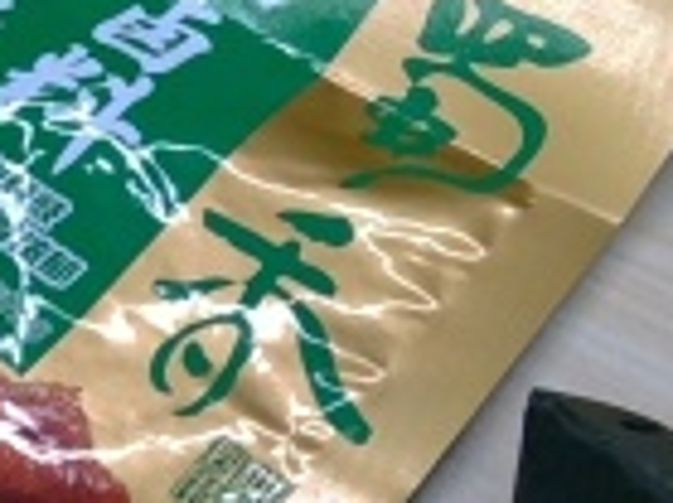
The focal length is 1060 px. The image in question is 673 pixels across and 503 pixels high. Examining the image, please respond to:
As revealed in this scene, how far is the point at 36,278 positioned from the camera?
6.74 inches

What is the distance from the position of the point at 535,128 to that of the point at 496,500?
0.222ft

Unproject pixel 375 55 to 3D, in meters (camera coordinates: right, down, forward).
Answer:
(0.006, -0.035, 0.205)

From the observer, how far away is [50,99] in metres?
0.192

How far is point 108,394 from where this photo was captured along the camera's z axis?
0.162 metres

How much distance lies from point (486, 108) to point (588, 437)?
113mm

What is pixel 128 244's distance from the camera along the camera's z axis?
0.177 m

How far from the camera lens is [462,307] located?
0.583 ft

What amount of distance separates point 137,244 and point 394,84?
0.057 meters

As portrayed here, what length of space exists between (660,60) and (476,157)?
3.5 centimetres

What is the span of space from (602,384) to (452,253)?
0.031 meters

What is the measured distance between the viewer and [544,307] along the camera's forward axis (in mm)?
180

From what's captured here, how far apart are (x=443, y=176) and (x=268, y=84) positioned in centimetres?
3.6

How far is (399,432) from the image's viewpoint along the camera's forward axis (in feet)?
0.539

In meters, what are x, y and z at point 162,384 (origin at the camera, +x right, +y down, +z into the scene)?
(-0.027, 0.021, 0.164)

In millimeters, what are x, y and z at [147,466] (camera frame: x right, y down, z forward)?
(-29, 33, 157)

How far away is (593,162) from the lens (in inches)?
7.62

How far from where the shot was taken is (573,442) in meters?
0.095
